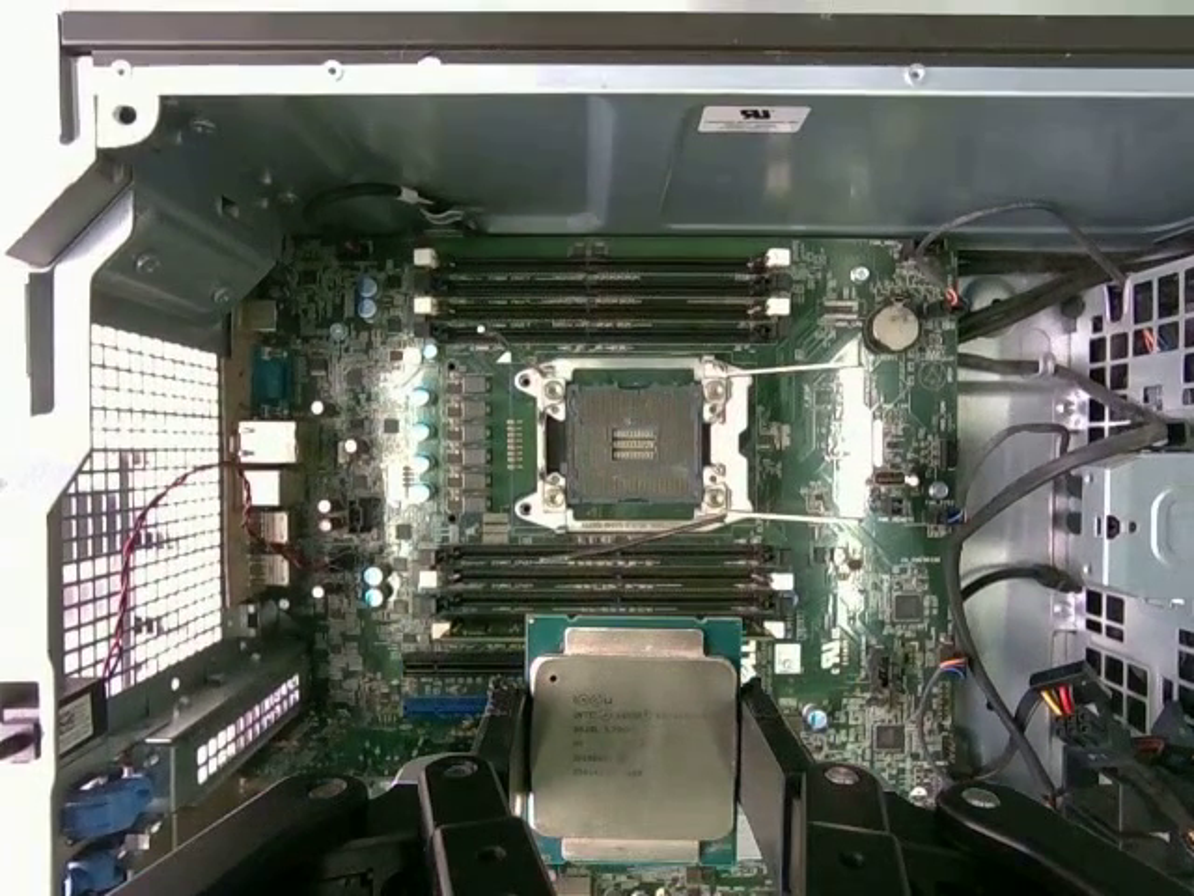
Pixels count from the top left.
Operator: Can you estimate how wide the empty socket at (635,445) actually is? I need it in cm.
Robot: 5.8 cm
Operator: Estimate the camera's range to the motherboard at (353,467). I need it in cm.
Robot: 32.6 cm
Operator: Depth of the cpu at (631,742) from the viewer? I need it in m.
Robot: 0.150 m
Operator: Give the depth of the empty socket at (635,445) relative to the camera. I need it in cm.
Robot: 32.3 cm
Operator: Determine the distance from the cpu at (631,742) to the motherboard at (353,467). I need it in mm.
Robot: 216 mm
